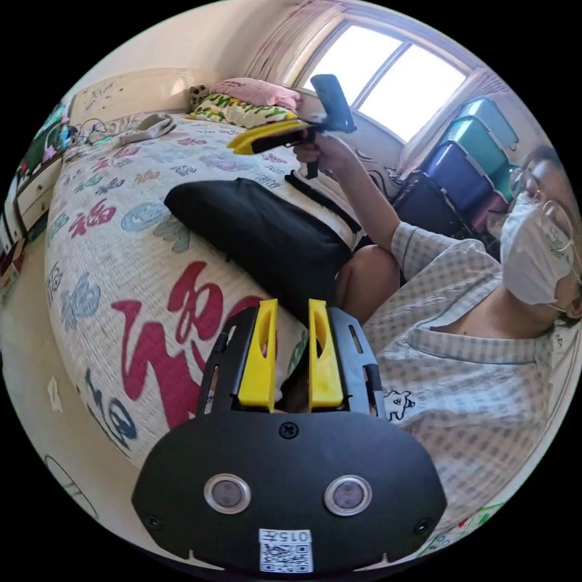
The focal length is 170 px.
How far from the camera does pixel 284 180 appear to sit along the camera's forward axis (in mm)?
479

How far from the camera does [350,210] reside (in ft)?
1.62

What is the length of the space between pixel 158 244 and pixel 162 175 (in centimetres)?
25.7

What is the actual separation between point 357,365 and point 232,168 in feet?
1.86

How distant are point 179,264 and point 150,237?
0.08 metres

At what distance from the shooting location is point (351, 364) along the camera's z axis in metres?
0.07

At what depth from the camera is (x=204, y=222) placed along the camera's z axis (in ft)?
0.73

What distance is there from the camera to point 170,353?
13.4cm

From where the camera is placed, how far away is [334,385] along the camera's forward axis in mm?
65

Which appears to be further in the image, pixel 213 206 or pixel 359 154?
pixel 359 154

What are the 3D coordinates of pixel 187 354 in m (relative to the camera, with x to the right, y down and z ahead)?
(-0.104, 0.056, 0.141)

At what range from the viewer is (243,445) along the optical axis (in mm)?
39

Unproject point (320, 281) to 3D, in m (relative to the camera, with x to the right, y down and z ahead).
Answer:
(0.044, -0.024, 0.276)

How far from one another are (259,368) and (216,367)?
0.02m

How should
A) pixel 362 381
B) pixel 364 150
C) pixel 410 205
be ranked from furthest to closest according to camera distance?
1. pixel 364 150
2. pixel 410 205
3. pixel 362 381

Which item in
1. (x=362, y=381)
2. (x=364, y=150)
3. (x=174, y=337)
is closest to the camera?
(x=362, y=381)

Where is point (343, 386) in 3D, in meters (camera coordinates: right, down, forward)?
(0.021, 0.038, 0.064)

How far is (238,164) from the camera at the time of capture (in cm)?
42.8

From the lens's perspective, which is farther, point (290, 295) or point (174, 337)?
point (290, 295)

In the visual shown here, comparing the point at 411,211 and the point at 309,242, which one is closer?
the point at 309,242

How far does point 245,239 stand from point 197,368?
175mm

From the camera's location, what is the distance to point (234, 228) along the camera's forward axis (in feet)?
0.73

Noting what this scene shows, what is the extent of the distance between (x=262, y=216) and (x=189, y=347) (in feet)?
0.75
